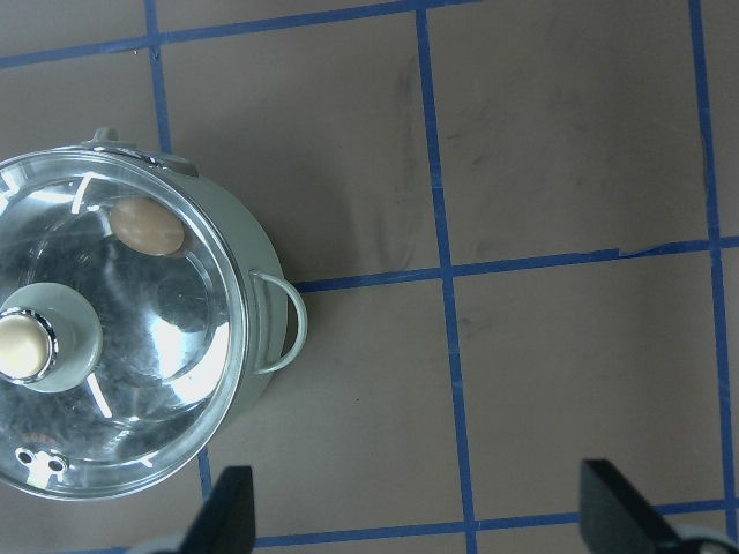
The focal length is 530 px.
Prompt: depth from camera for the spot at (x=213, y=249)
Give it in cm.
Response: 35.8 centimetres

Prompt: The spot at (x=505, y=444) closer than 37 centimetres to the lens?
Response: Nope

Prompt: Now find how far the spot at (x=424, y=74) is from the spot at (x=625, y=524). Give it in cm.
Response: 42.1 centimetres

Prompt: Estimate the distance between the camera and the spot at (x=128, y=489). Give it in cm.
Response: 36.5 centimetres

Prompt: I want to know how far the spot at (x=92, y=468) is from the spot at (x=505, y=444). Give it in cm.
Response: 33.9 centimetres

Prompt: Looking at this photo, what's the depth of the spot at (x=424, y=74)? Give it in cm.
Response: 46.9 centimetres

